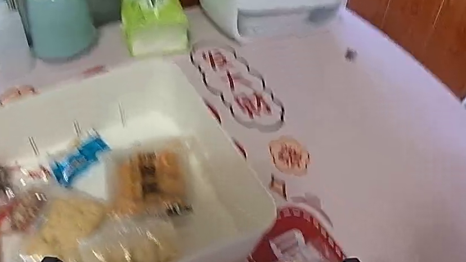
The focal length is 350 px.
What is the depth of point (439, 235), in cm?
34.4
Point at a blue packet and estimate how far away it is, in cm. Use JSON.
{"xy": [75, 163], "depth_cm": 37.2}
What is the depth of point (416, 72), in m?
0.557
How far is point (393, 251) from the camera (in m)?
0.334
